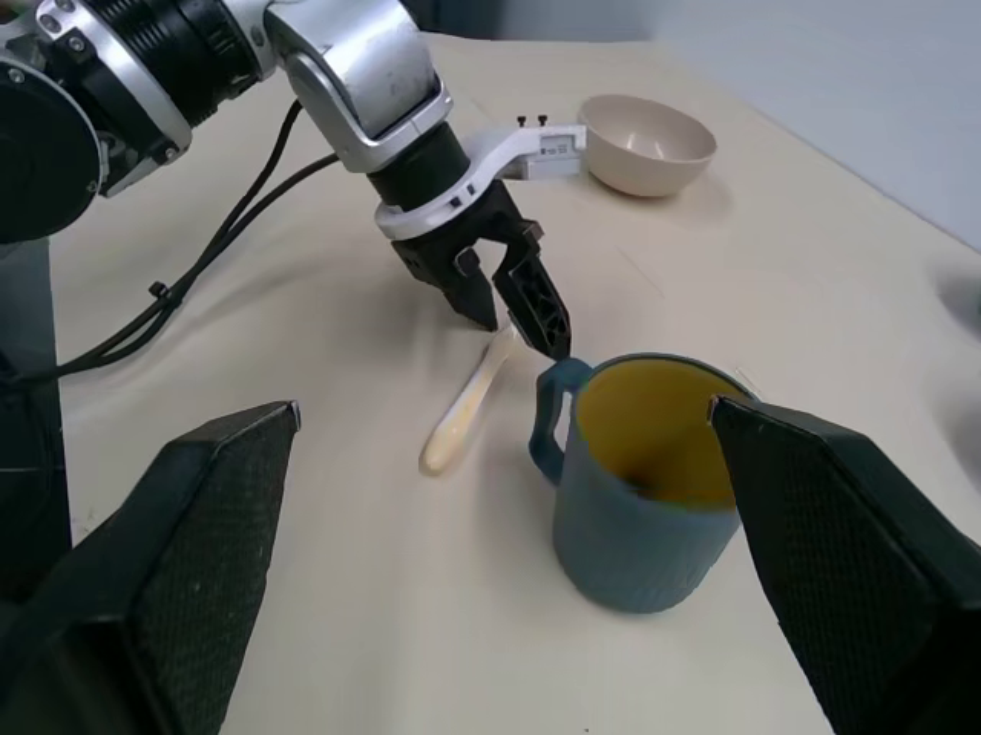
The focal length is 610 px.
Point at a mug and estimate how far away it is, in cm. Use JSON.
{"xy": [646, 519], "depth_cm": 20.9}
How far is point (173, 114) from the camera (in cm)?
23.9
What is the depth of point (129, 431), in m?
0.299
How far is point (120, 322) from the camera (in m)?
0.343
